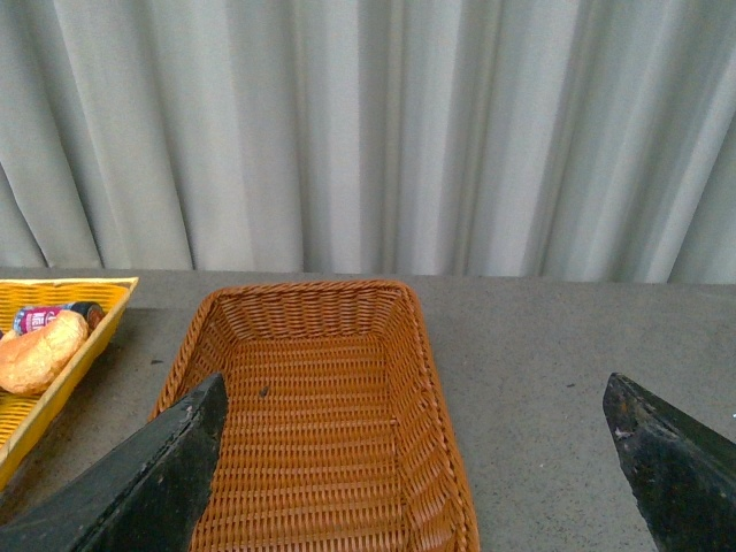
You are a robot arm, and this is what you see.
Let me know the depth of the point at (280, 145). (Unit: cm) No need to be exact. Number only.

61

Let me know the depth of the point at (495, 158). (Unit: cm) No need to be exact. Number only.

64

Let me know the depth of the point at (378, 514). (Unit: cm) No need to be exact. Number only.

35

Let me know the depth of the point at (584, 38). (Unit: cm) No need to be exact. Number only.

55

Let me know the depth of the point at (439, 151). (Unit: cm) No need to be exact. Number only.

62

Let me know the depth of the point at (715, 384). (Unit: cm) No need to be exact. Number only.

50

